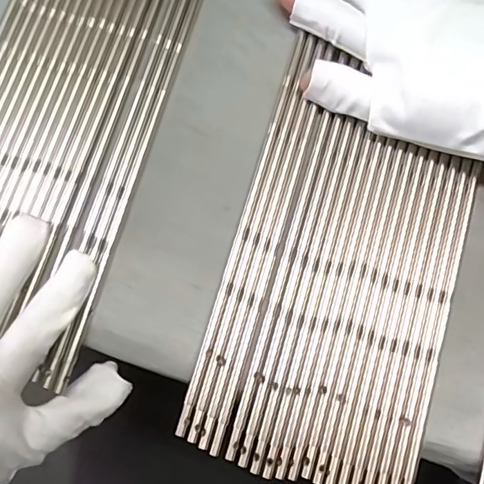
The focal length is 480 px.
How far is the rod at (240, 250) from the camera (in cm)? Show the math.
Endpoints: (306, 38), (186, 426)
Actual size: about 21.8 cm
Size in pixels = sqrt((306 - 186)^2 + (426 - 38)^2) = 406 px
Depth = focal length * actual size / size in pixels = 480 * 21.8 / 406 = 25.8 cm
